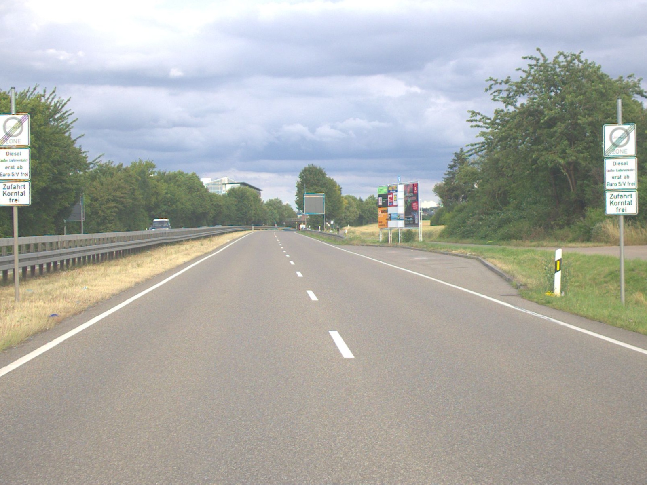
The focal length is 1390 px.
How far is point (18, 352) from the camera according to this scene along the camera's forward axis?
1621 cm

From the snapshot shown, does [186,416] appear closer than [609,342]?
Yes

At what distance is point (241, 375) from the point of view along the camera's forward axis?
14.0 metres

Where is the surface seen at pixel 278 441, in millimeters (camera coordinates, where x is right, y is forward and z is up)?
(-313, 9709, -1383)

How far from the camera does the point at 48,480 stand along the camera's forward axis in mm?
8185

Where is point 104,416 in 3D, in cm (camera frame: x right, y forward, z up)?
(-172, 1093, -136)

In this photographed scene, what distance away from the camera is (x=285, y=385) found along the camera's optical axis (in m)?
13.1

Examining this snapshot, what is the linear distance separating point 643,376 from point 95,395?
217 inches

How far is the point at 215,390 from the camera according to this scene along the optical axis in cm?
1273

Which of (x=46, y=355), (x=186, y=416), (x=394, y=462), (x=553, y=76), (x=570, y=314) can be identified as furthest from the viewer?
(x=553, y=76)

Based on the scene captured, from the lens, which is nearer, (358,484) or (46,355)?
(358,484)

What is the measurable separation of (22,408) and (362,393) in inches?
119

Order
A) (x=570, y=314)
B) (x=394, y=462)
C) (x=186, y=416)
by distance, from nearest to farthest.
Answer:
(x=394, y=462), (x=186, y=416), (x=570, y=314)

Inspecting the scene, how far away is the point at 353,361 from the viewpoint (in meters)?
15.5

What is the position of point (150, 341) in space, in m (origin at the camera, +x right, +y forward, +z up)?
(-2.22, 17.78, -1.26)

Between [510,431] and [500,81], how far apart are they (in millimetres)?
62696

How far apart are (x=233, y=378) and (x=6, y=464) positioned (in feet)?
16.8

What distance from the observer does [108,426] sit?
34.1ft

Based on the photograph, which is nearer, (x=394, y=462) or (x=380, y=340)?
(x=394, y=462)

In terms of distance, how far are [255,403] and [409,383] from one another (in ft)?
7.04

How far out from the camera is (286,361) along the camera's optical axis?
50.8ft

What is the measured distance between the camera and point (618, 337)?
18.6 meters

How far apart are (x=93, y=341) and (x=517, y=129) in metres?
53.1
